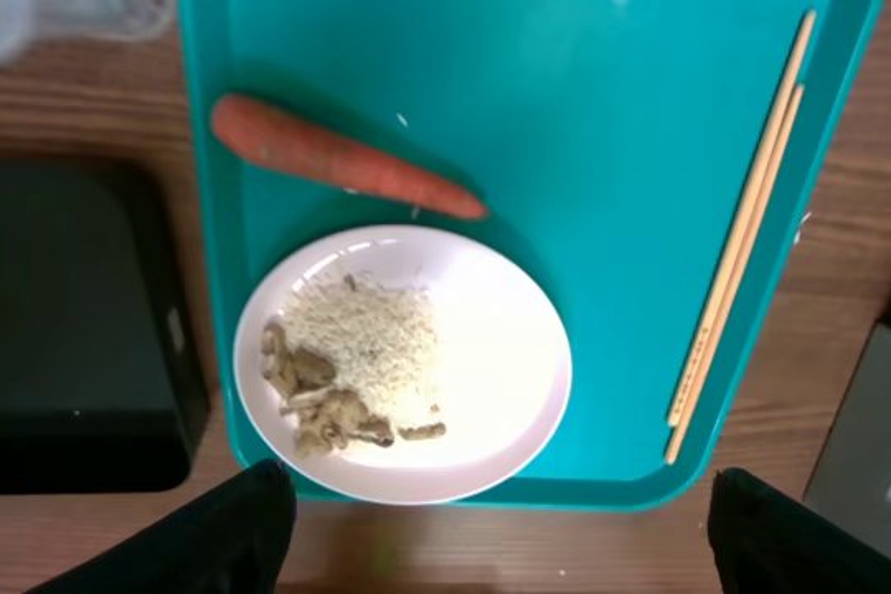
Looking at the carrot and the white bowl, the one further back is the white bowl.
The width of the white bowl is 18.7 cm.
